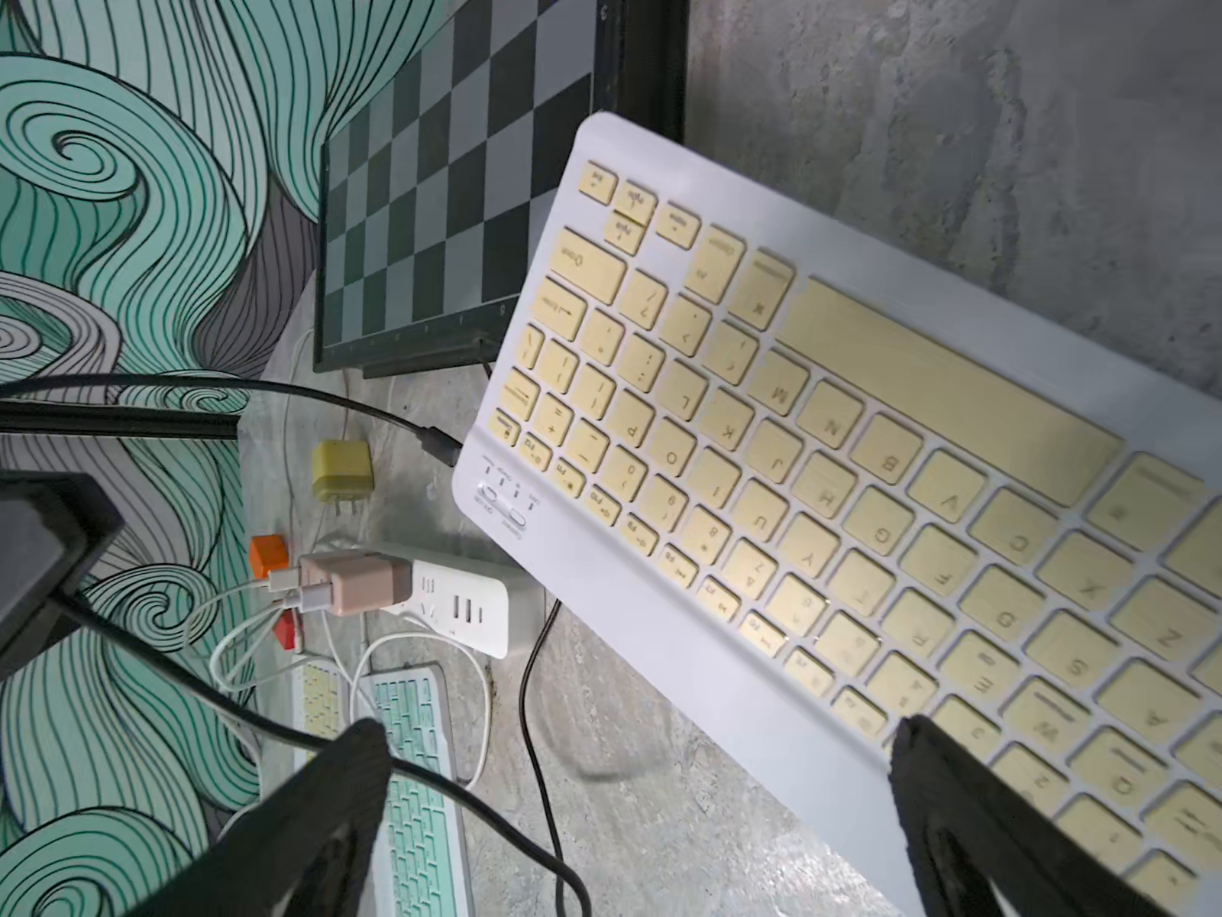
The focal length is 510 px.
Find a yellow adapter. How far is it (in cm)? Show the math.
Pixel: (340, 456)
Endpoints: (342, 440), (342, 499)
Size in pixels = 499 - 440 = 59 px
True size ~ 4.7 cm
Distance from the camera = focal length * true size / size in pixels = 510 * 4.7 / 59 = 40.6 cm
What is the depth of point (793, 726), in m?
0.155
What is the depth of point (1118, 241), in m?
0.140
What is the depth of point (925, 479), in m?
0.135
